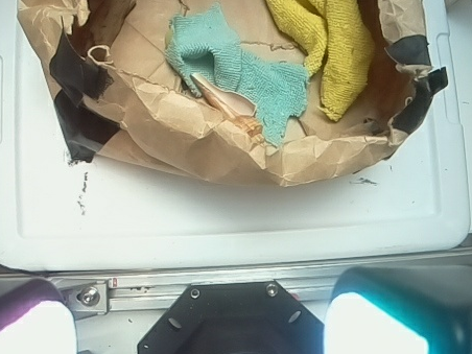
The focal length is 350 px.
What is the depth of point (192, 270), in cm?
29.1
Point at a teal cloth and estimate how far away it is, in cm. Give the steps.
Location: (205, 47)
Edge pixels: (170, 22), (296, 116)
Apparent size = √((296 − 170)² + (116 − 22)²) = 157 px
Real size ≈ 13.2 cm
Distance = focal length × real size ÷ apparent size = 350 × 13.2 ÷ 157 = 29.4 cm
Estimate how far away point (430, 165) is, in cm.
28.4
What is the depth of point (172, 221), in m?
0.292
